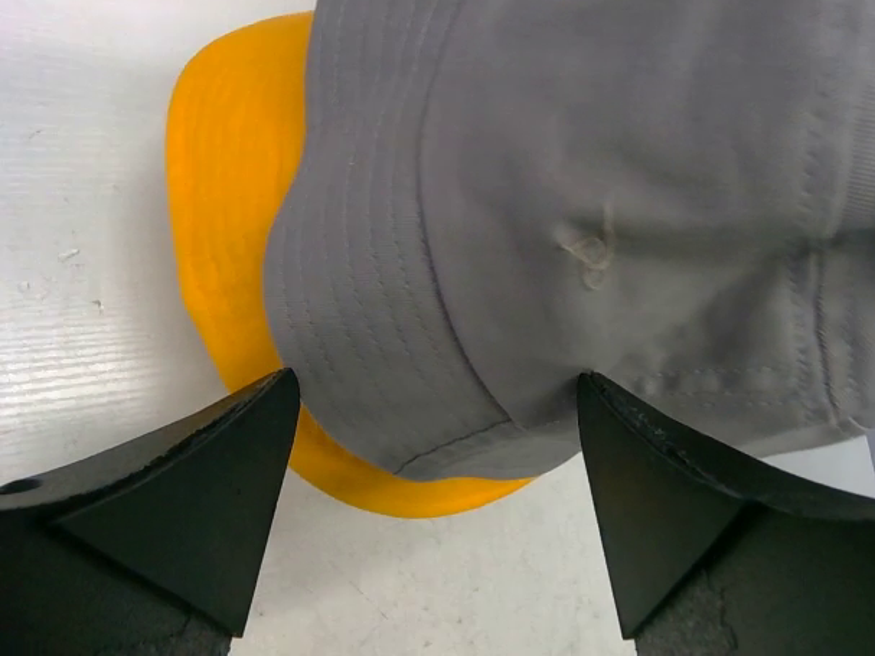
Q: how far is the yellow hat located at <235, 121> in front of gripper along the direction its pointing
[1] 1.7 inches
[2] 13.4 inches
[3] 6.7 inches
[4] 3.4 inches
A: [4]
Q: How far do I need to slide sideways to line up with the yellow hat located at <235, 121>?
[1] 2.8 inches to the left
[2] 2.8 inches to the right
A: [1]
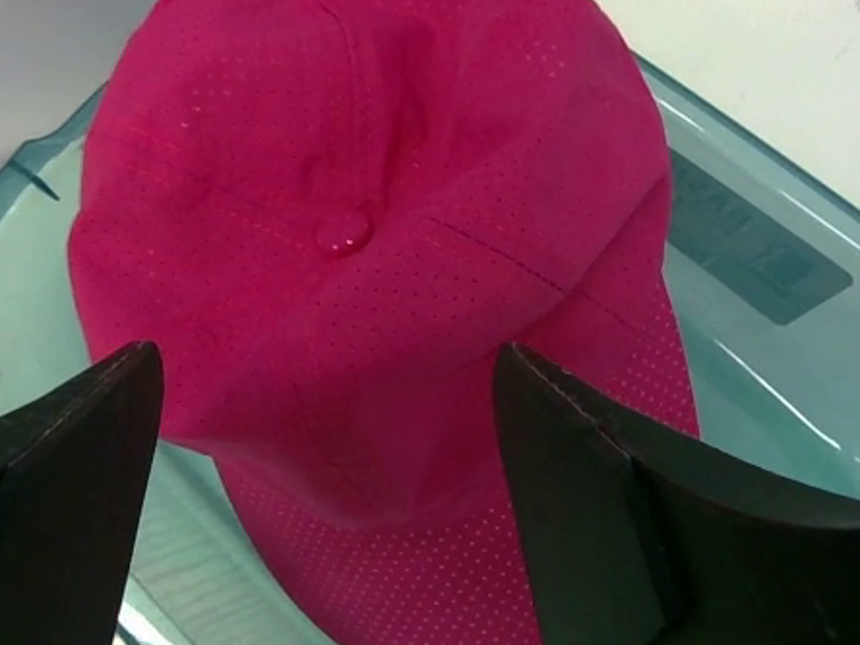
Q: how far is the pink cap located at <376, 148> in front of gripper along the direction its pointing
[1] 1.4 inches
[2] 2.9 inches
A: [2]
Q: How far do I need to slide sideways to line up with the pink cap located at <376, 148>? Give it in inches.
A: 0.6 inches to the right
